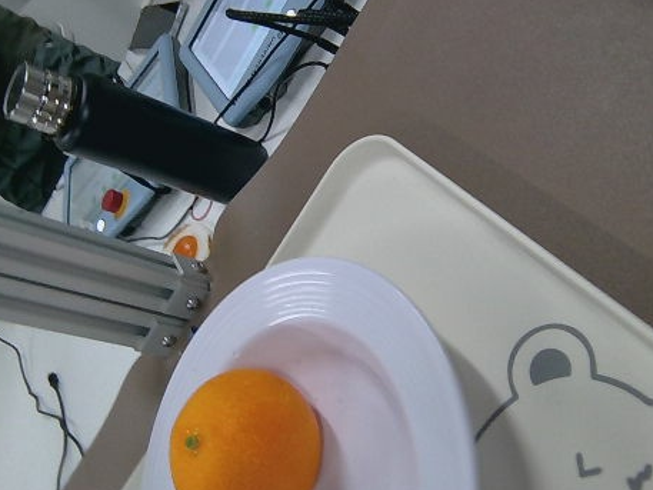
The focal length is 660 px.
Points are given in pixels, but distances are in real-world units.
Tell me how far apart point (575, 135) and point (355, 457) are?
0.574 ft

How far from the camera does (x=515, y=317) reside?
0.884 feet

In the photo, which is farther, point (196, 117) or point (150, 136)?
point (196, 117)

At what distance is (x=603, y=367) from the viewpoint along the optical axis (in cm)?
23.7

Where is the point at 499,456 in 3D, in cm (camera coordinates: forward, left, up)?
(25.7, -6.7, -8.2)

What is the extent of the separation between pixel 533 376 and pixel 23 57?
1448 millimetres

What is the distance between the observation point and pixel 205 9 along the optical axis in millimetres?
772

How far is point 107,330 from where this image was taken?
42.3 cm

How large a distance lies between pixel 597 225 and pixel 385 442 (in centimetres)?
13.2

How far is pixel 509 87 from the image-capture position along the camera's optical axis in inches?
12.18

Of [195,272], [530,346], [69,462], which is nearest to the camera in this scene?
[530,346]

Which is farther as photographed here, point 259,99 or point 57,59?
point 57,59

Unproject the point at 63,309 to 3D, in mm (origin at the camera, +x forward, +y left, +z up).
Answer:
(400, 160, -39)

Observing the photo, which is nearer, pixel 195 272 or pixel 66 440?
pixel 195 272

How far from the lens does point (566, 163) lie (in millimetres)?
275

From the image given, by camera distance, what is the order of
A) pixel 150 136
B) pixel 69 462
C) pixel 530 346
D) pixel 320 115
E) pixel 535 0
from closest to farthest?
pixel 530 346, pixel 535 0, pixel 320 115, pixel 150 136, pixel 69 462

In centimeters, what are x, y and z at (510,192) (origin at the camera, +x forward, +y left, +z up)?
(29.2, -8.1, 2.3)

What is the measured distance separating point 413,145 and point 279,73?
1.019 ft

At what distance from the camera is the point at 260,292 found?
1.072 ft

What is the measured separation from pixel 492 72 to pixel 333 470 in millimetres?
207

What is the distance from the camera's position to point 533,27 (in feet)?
1.012

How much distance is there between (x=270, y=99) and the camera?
0.646 metres
